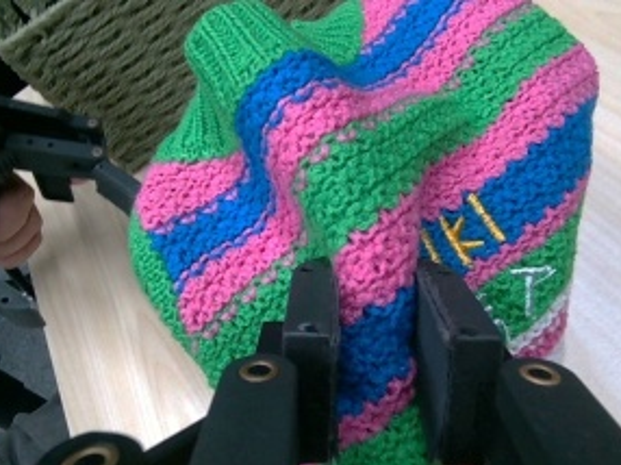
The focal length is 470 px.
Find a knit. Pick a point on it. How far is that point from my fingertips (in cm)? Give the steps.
Where the fingertips would meet: at (362, 288), depth: about 11.2 cm
Knit: at (378, 146), depth: about 8.9 cm
Forward = object depth - fingertip depth = 8.9 - 11.2 = -2.3 cm
Right of the fingertips: about 0.1 cm
Down from the fingertips: about -2.8 cm
Distance = sqrt(forward^2 + right^2 + down^2) = sqrt((-2.3)^2 + 0.1^2 + (-2.8)^2) = 3.6 cm
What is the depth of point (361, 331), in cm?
8.9
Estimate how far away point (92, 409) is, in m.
0.288
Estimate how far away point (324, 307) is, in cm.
7.7
